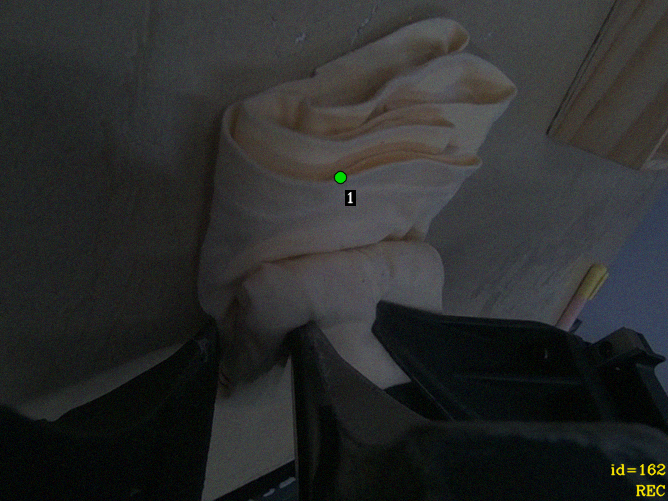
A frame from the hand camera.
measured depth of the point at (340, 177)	5 in.
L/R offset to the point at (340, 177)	Right by 1 in.
